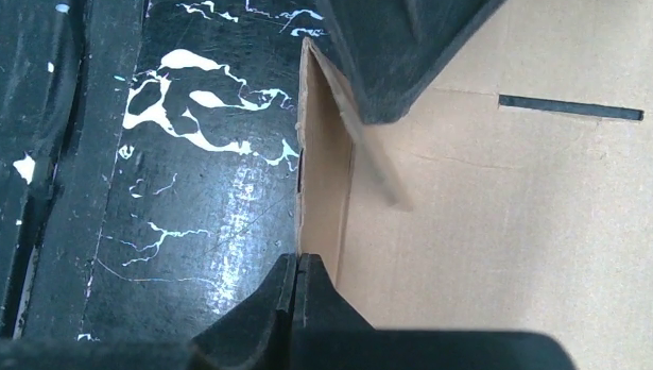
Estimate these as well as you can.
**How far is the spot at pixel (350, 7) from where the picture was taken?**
5.0 inches

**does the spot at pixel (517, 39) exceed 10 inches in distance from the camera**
no

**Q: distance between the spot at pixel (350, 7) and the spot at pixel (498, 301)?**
5.3 inches

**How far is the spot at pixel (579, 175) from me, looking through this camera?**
7.6 inches

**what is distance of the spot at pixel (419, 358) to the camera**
1.3 inches

